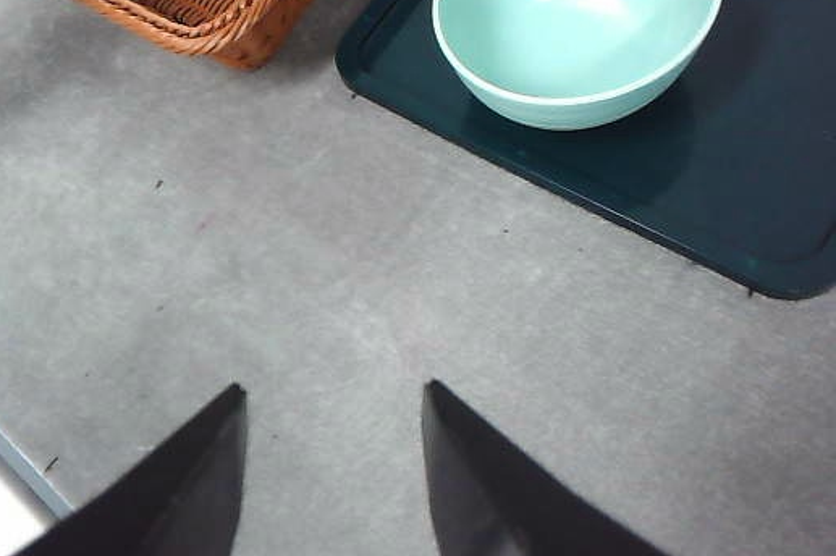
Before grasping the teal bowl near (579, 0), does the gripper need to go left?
no

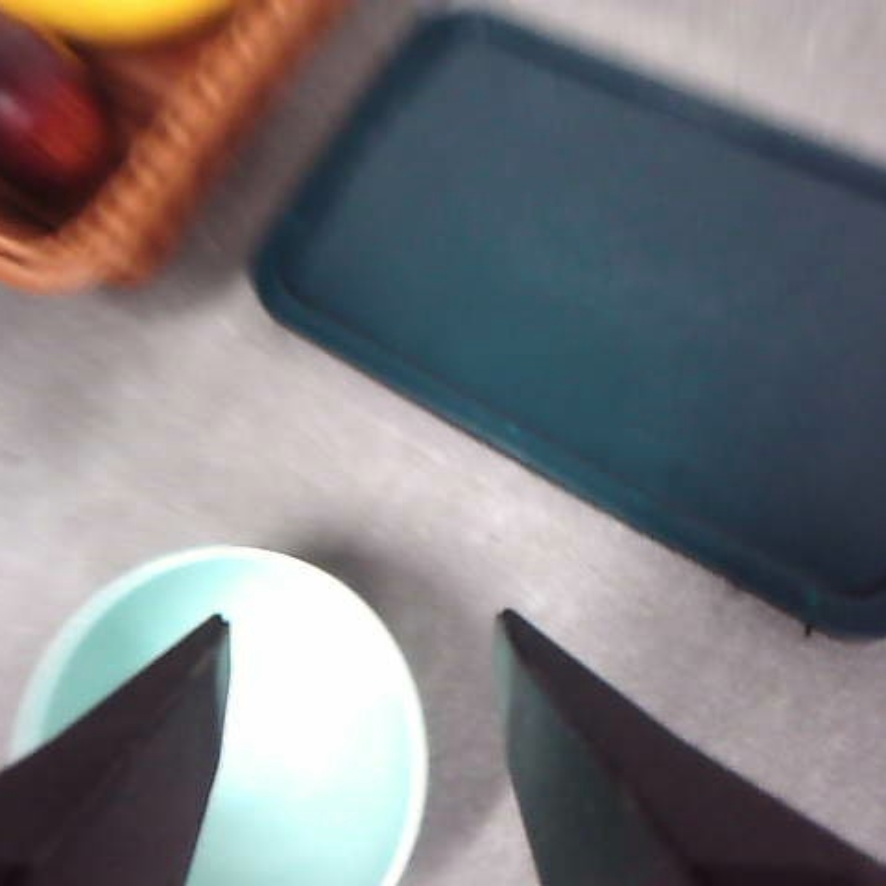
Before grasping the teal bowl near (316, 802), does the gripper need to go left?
yes

